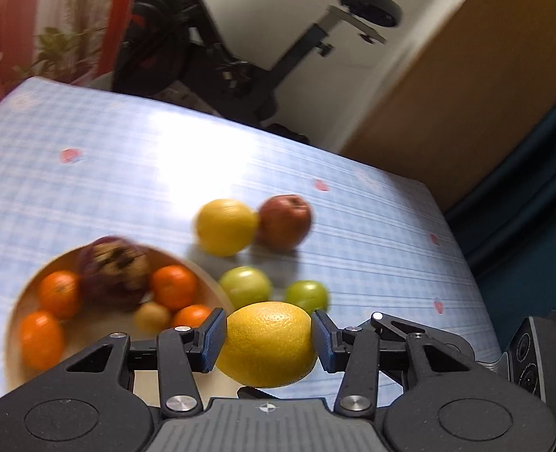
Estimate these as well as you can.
how far away is point (170, 154) from the camera in this shot
A rough figure will do. Answer: 0.35 metres
What's the depth of point (108, 81) in this frame? A rough figure will do. Answer: 0.92 metres
Next, the distance between point (108, 81) and point (170, 154). A rough figure will do. Answer: 0.91 metres
